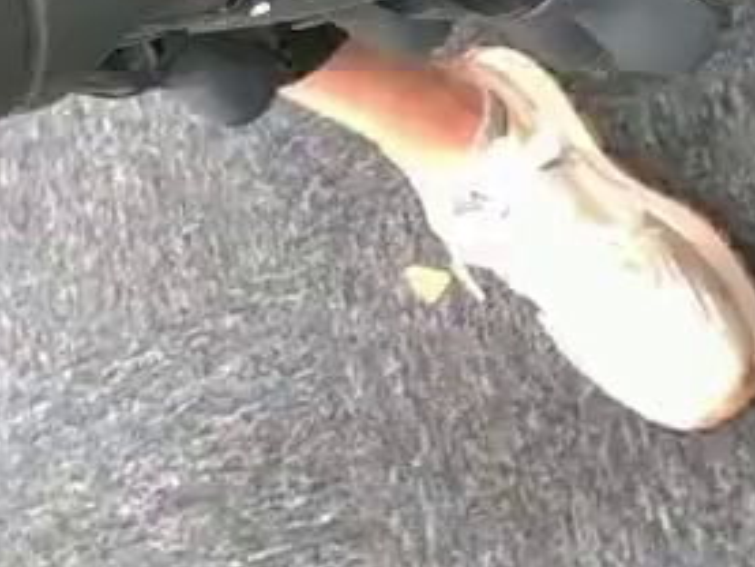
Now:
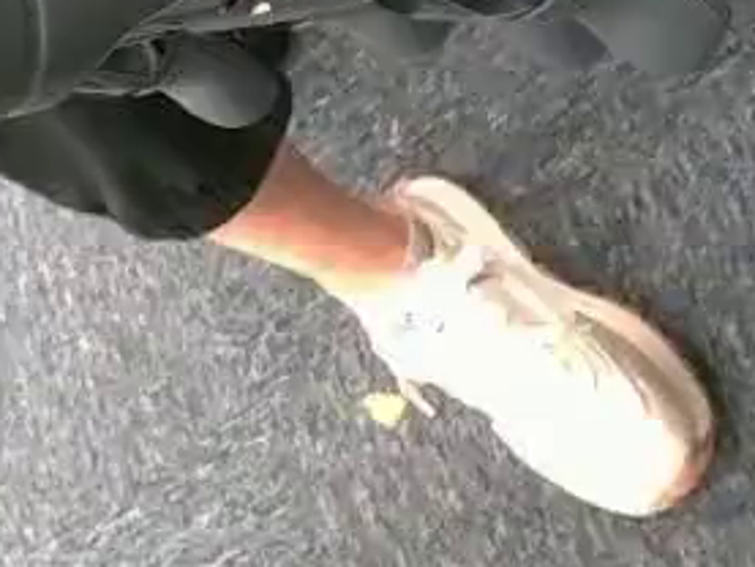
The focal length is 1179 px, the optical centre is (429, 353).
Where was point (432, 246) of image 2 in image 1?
[506, 124]
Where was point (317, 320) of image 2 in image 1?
[366, 182]
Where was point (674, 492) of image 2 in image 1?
[721, 410]
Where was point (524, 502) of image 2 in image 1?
[560, 398]
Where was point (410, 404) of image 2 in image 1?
[455, 282]
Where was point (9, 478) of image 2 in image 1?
[29, 300]
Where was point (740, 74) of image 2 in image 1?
out of view
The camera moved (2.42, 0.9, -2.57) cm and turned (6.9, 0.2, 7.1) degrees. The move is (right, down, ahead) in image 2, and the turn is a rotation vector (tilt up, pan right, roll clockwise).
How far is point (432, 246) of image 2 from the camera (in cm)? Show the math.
In image 1: (506, 124)
Lens distortion: small
Without the rotation = (506, 124) rotated by (-6.9, -0.2, -7.1) degrees = (481, 261)
Disparity in x = 481 - 432 = 49 px
Pixels from centre = 481 - 429 = 52 px
Depth = (focal length · move right - pixels from centre · move ahead) / disparity = (1179 · 2.42 - 52 · (-2.57)) / 49 = (2853.18 - (-133.64)) / 49 = 2986.82 / 49 = 61.0 cm
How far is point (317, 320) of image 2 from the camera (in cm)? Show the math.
In image 1: (366, 182)
Lens distortion: small
Without the rotation = (366, 182) rotated by (-6.9, -0.2, -7.1) degrees = (351, 334)
Disparity in x = 351 - 317 = 34 px
Pixels from centre = 351 - 429 = -78 px
Depth = (focal length · move right - pixels from centre · move ahead) / disparity = (1179 · 2.42 - (-78) · (-2.57)) / 34 = (2853.18 - 200.46) / 34 = 2652.72 / 34 = 78.0 cm
